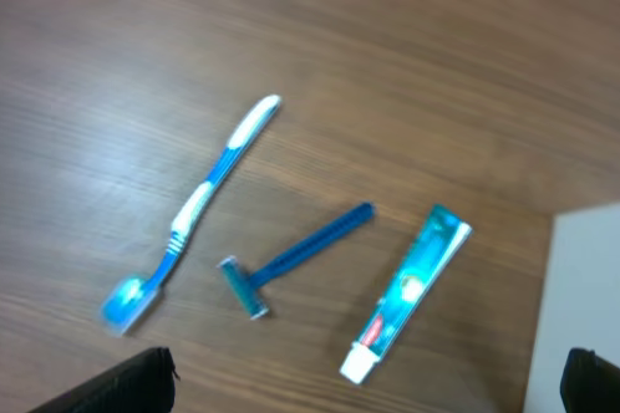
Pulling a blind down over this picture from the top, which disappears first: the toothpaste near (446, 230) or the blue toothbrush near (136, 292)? the toothpaste
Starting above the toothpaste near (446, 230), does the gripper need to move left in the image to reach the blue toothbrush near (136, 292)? yes
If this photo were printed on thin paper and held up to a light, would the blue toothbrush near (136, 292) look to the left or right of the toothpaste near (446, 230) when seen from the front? left
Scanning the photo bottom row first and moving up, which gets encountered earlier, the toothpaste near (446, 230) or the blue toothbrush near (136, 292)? the blue toothbrush
